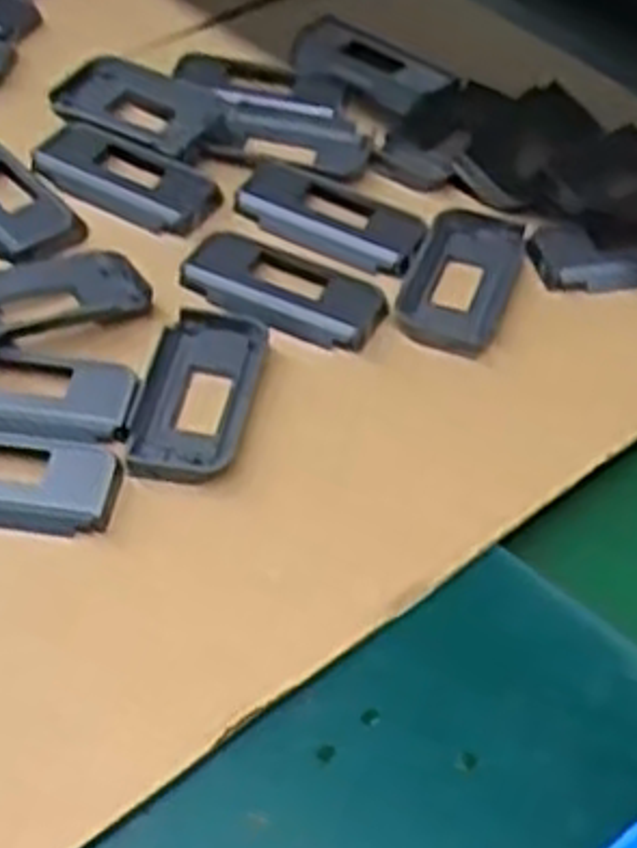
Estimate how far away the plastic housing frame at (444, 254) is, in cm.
49.8
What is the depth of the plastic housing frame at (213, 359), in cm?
45.0
